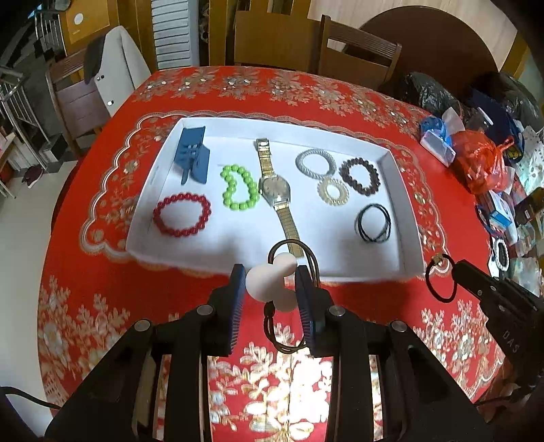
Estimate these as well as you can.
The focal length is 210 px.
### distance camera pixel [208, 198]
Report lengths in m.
About 0.243 m from the camera.

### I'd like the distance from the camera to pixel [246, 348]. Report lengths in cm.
17.7 cm or so.

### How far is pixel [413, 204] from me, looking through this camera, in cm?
It's 29.0 cm away.

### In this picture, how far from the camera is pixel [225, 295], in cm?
I'd say 8.8 cm.

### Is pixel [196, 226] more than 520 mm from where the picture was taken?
Nope.

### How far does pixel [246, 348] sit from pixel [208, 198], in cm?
My estimate is 17.3 cm.

